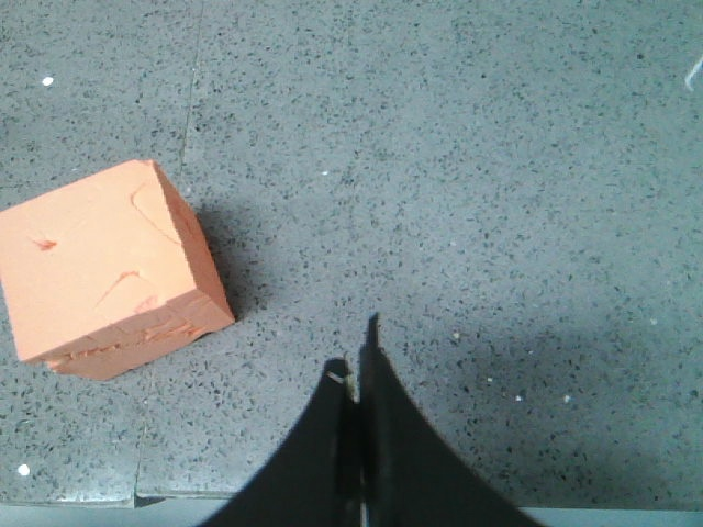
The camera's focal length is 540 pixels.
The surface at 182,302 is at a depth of 199 mm.
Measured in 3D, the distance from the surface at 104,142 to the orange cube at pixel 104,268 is 114 mm.
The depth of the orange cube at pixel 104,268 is 195 mm.
